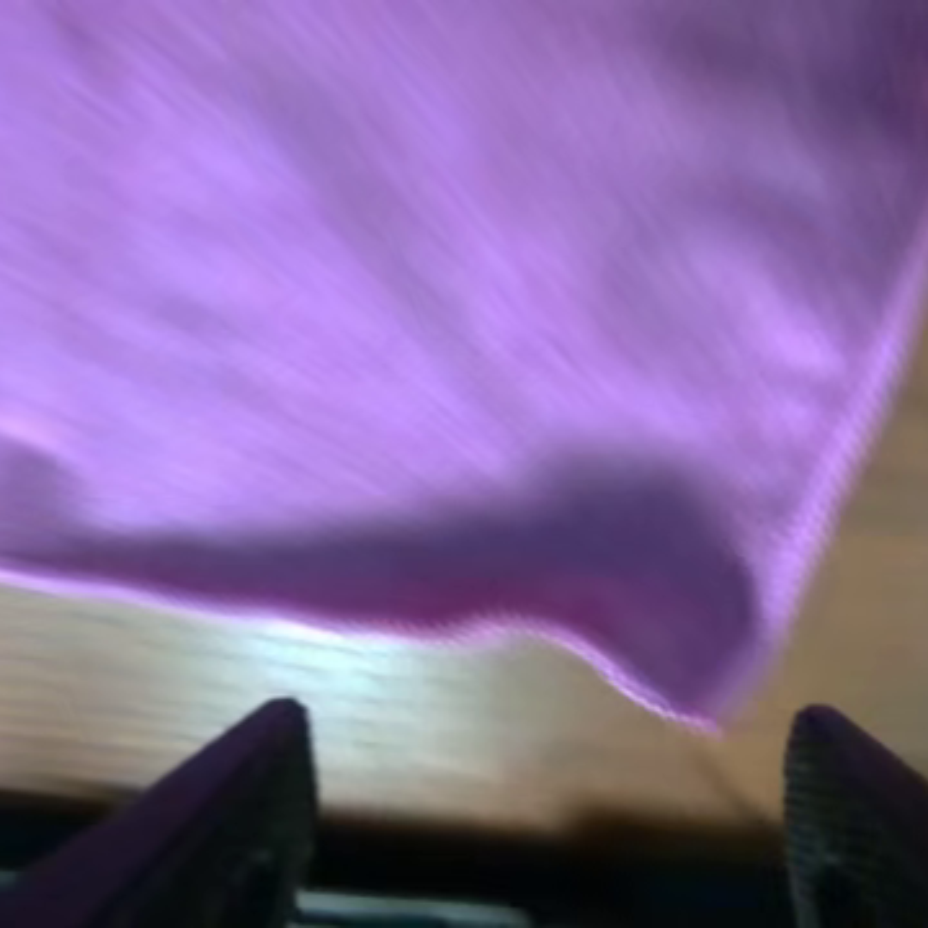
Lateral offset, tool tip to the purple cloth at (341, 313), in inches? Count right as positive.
-1.6
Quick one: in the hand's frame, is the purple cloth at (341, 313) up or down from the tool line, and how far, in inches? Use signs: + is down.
-1.1
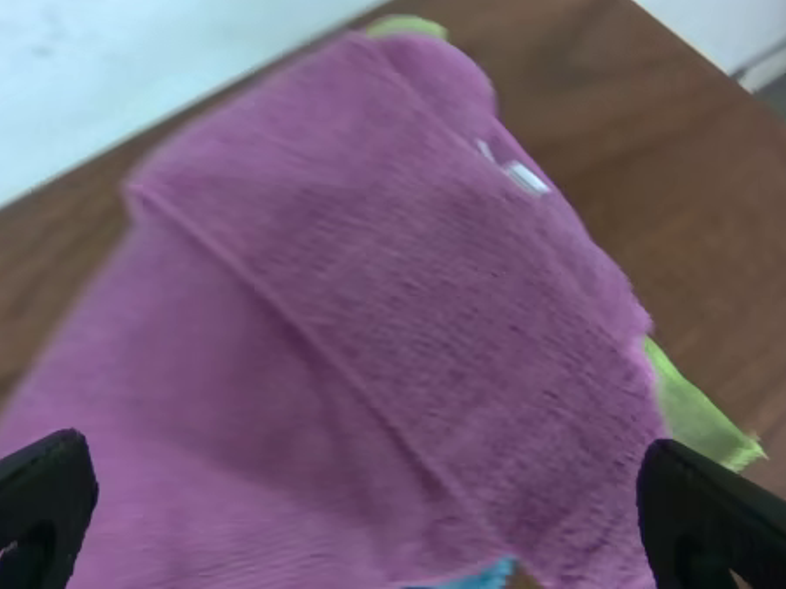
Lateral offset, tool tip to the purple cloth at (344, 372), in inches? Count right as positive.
-0.2
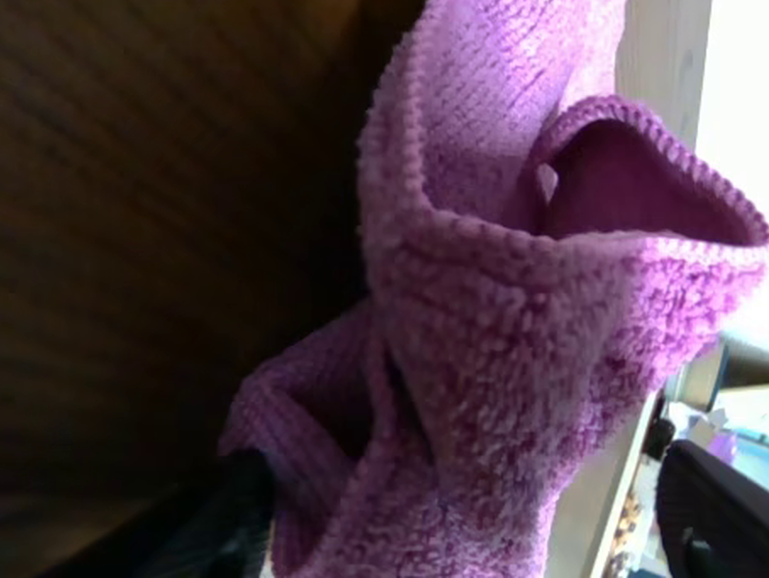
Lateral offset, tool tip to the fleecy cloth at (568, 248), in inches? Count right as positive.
+0.6
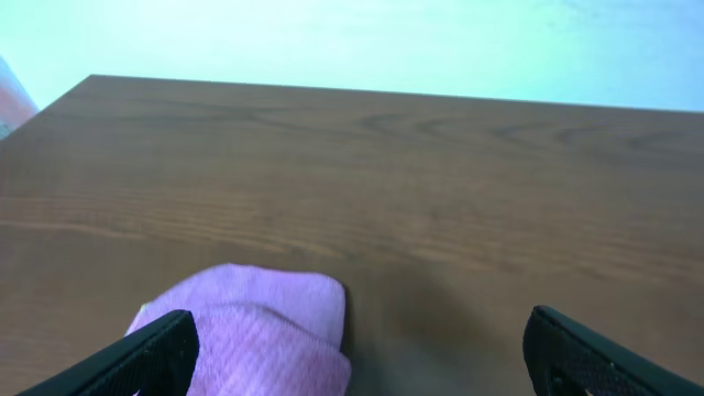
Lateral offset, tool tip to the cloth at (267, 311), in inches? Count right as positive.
-2.6
